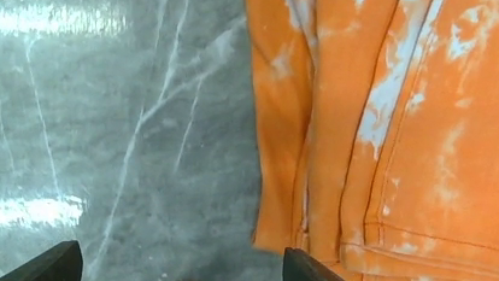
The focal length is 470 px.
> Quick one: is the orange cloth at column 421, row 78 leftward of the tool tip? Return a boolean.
false
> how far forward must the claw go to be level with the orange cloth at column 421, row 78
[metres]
0.144 m
